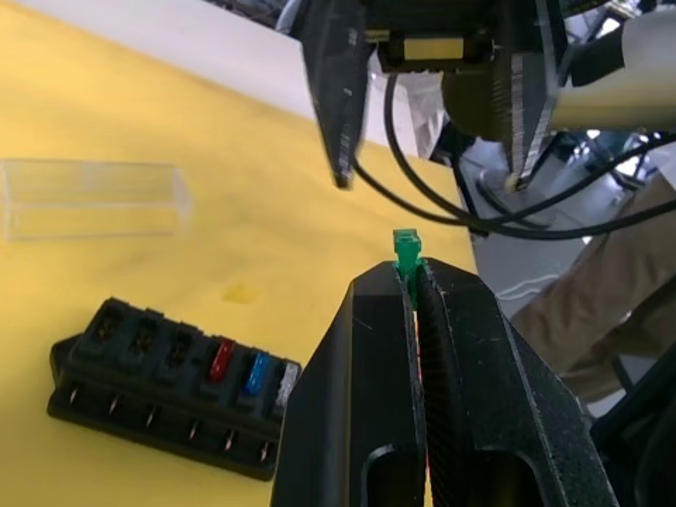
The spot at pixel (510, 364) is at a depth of 0.067 meters.
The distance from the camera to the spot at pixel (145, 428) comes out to 0.216 meters.
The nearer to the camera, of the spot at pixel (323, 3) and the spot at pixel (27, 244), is the spot at pixel (323, 3).
